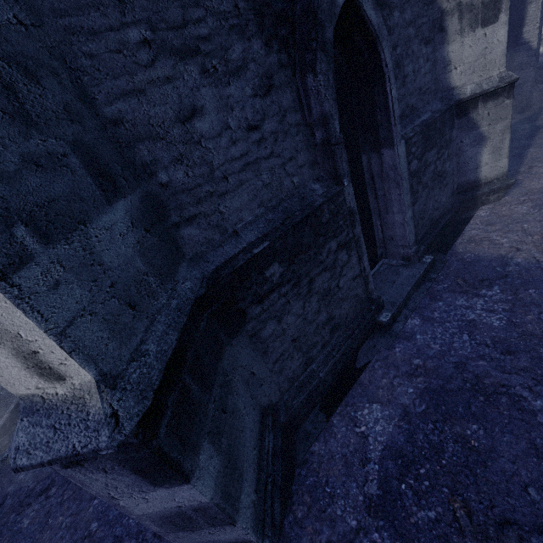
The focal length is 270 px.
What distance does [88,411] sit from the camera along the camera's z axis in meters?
1.36

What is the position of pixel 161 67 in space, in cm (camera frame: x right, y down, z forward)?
(-86, -159, 212)

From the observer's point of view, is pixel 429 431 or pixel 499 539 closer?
pixel 499 539

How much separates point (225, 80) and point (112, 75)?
37.8 inches

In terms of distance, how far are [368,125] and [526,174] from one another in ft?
17.6

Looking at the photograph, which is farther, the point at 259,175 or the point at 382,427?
the point at 382,427

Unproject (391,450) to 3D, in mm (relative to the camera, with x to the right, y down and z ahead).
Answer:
(1327, 1975, 3002)

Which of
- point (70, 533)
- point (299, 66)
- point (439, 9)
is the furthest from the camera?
point (439, 9)

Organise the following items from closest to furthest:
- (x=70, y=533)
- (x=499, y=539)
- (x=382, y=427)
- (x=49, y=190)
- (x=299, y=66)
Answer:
(x=49, y=190), (x=499, y=539), (x=299, y=66), (x=382, y=427), (x=70, y=533)

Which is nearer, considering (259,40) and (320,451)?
(259,40)

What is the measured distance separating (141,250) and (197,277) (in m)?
0.56

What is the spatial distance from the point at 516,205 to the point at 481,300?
320 cm

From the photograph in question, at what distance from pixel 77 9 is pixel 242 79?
4.21 ft

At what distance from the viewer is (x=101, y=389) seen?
4.54 ft

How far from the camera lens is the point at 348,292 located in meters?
3.93

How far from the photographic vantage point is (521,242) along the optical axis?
4895 millimetres

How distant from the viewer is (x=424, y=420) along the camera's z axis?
10.3ft

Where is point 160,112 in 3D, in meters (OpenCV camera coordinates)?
(-0.88, -1.27, 2.17)

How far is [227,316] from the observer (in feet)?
8.61

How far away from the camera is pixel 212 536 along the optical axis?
7.23ft

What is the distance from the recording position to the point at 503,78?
16.9 feet

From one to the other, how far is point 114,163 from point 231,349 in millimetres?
1887

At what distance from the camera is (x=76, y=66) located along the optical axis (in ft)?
5.89
